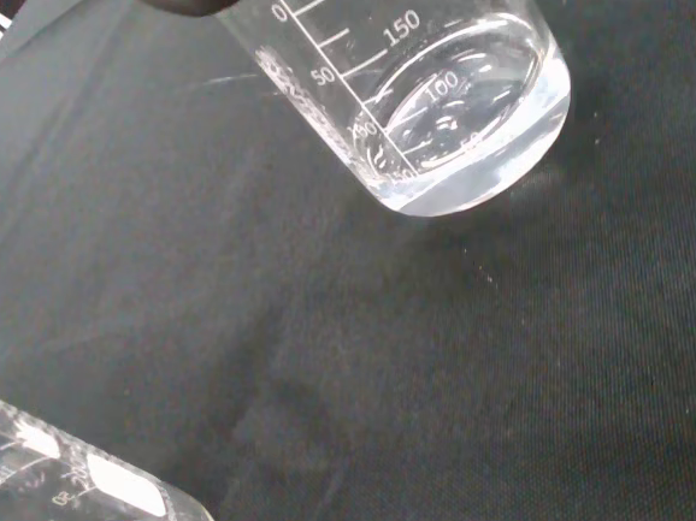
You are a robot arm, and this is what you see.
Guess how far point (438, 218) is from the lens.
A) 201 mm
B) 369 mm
A

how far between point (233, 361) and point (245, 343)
6 mm

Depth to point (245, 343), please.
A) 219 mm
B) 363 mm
A

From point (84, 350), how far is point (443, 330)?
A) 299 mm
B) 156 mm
B

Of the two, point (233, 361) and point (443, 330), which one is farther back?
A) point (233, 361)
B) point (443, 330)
A

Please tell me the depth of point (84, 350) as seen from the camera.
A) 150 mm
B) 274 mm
B

